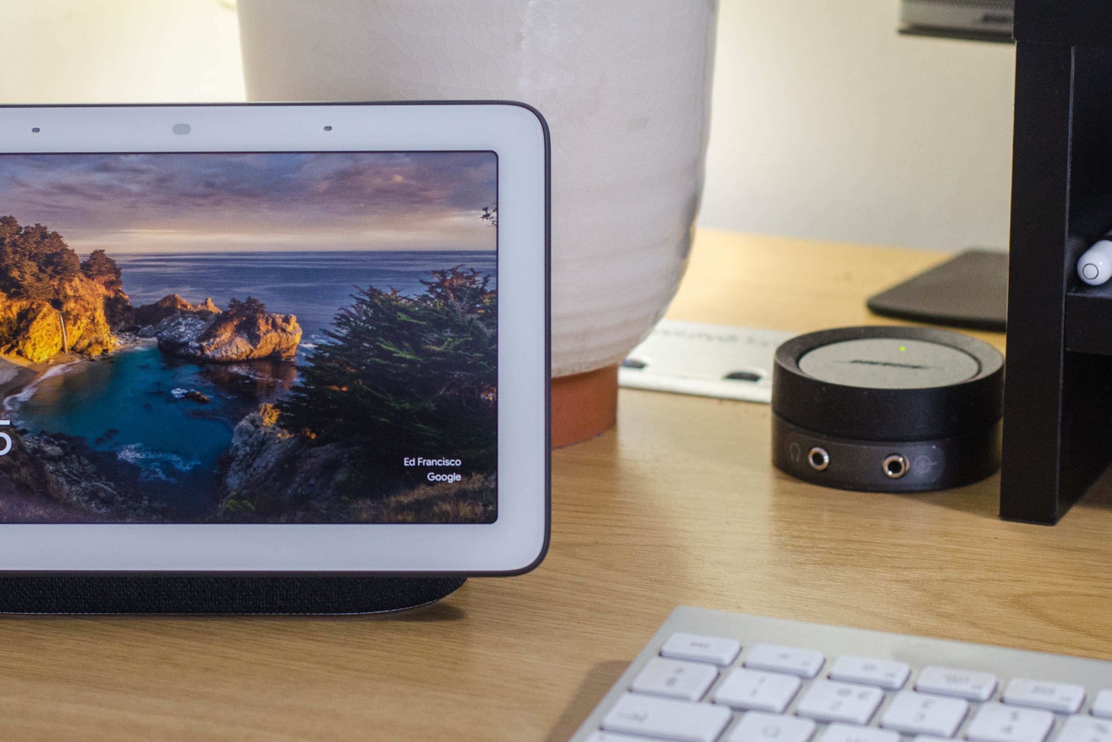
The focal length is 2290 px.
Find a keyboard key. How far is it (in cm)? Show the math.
Pixel: (668, 718)
Edges: (603, 717), (725, 724)
Size in pixels = √((725 − 603)² + (724 − 717)²) = 122 px
Physical size ≈ 2.6 cm
Depth = focal length × physical size ÷ size in pixels = 2290 × 2.6 ÷ 122 = 48.8 cm
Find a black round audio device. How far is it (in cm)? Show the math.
Pixel: (886, 409)
Edges: (771, 407), (998, 411)
Size in pixels = √((998 − 771)² + (411 − 407)²) = 227 px
Physical size ≈ 6.3 cm
Depth = focal length × physical size ÷ size in pixels = 2290 × 6.3 ÷ 227 = 63.6 cm
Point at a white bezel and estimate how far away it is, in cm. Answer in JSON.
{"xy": [179, 541], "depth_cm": 56.6}
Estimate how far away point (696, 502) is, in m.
0.634
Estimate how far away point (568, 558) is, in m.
0.599
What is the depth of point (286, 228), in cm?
57.8
